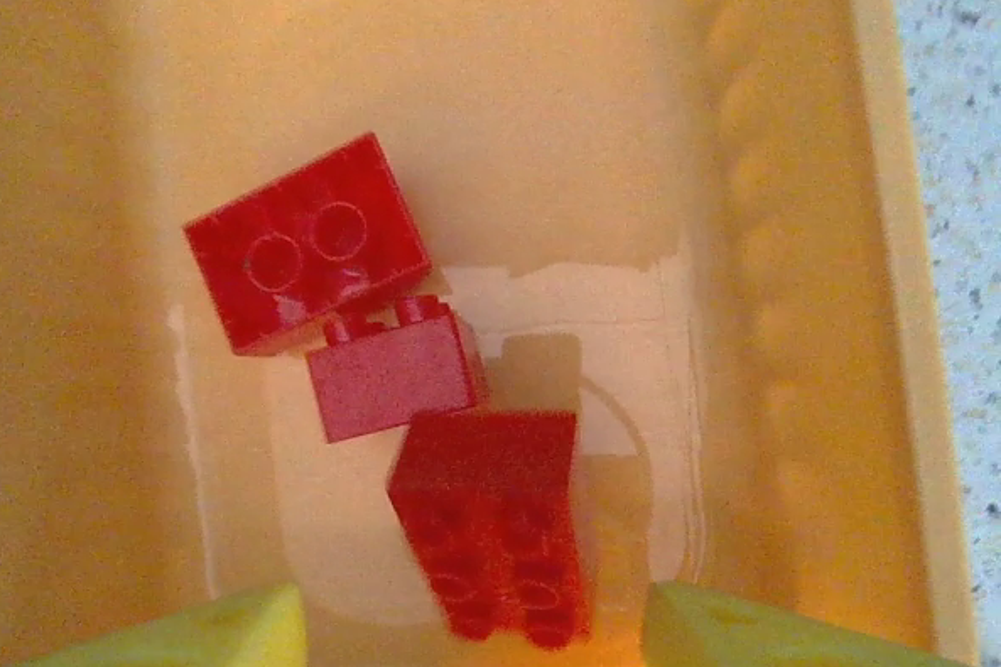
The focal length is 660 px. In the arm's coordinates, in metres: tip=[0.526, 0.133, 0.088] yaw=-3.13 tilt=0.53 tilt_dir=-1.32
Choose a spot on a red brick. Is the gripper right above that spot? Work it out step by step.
Red brick: at (495, 524)
Spot straight below the gripper: (489, 577)
Offset right in the picture: about 0.002 m
Offset up in the picture: about 0.010 m
Picture right, in the arm's axes = (cos(yaw), sin(yaw)) = (cos(-3.13), sin(-3.13)) = (-1.000, -0.012)
Picture up, in the arm's axes = (-sin(yaw), cos(yaw)) = (0.012, -1.000)
Move = offset right * picture right + offset up * picture up = 0.002 * (-1.000, -0.012) + 0.010 * (0.012, -1.000) = (-0.002, -0.010) m
Target = tip + move = (0.526, 0.133) + (-0.002, -0.010) = (0.524, 0.123) m
Length of the move = sqrt((-0.002)^2 + (-0.010)^2) = 0.010 m
Lined up (within 0.02 m)? 0.010 < 0.02, so yes
